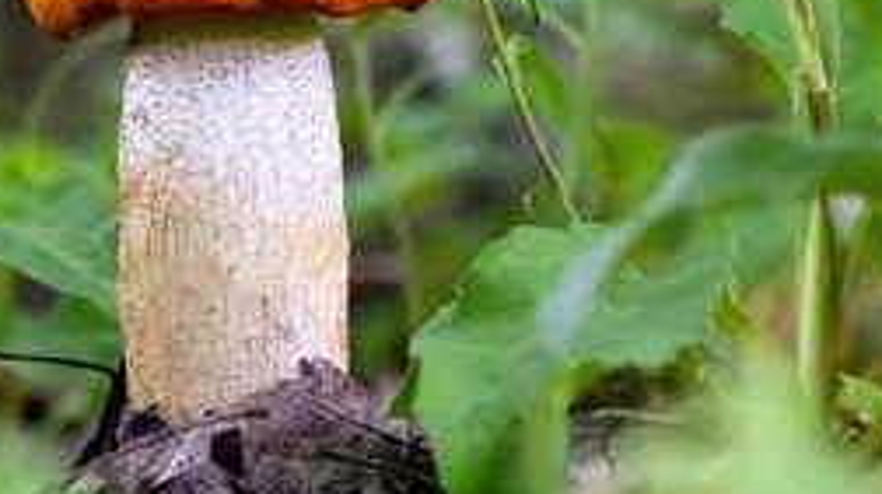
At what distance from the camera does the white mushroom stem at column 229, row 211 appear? 672 millimetres
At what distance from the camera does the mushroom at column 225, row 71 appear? 670 millimetres
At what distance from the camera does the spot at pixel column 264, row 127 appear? 671 millimetres
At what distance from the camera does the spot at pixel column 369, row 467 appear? 611 millimetres
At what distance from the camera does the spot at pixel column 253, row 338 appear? 667 millimetres
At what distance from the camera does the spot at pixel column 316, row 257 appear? 676 millimetres
